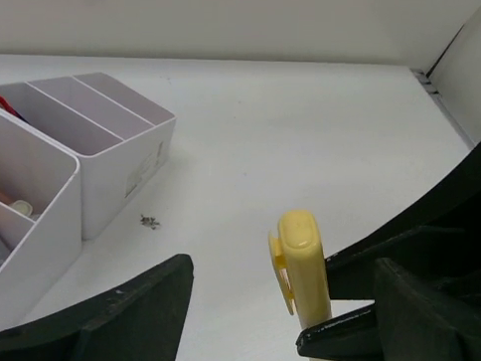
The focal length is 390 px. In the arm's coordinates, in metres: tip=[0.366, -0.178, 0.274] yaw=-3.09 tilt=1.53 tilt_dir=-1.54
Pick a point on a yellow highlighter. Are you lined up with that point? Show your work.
Yellow highlighter: at (297, 251)
Spot straight below the gripper: (281, 263)
Gap right in the picture ≈ -0.002 m
Gap up in the picture ≈ -0.009 m, after correcting for the viewing angle (in raw pixels, the point is above the landing spot)
Picture right, in the arm's axes = (cos(yaw), sin(yaw)) = (cos(-3.09), sin(-3.09)) = (-0.999, -0.052)
Picture up, in the arm's axes = (-sin(yaw), cos(yaw)) = (0.052, -0.999)
Move = gap right × picture right + gap up × picture up = -0.002 × (-0.999, -0.052) + (-0.009) × (0.052, -0.999) = (0.002, 0.009) m
New position = tip + move = (0.366, -0.178) + (0.002, 0.009) = (0.368, -0.169) m
Distance to move = √(0.002² + 0.009²) = 0.009 m
Lined up (within 0.02 m)? 0.009 < 0.02, so yes
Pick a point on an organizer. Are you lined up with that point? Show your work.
Organizer: at (110, 118)
Spot straight below the gripper: (281, 263)
Gap right in the picture ≈ -0.117 m
Gap up in the picture ≈ 0.221 m
Picture right, in the arm's axes = (cos(yaw), sin(yaw)) = (cos(-3.09), sin(-3.09)) = (-0.999, -0.052)
Picture up, in the arm's axes = (-sin(yaw), cos(yaw)) = (0.052, -0.999)
Move = gap right × picture right + gap up × picture up = -0.117 × (-0.999, -0.052) + 0.221 × (0.052, -0.999) = (0.128, -0.215) m
New position = tip + move = (0.366, -0.178) + (0.128, -0.215) = (0.494, -0.393) m
Distance to move = √(0.128² + (-0.215)²) = 0.250 m
Lined up (within 0.02 m)? 0.250 ≥ 0.02, so no
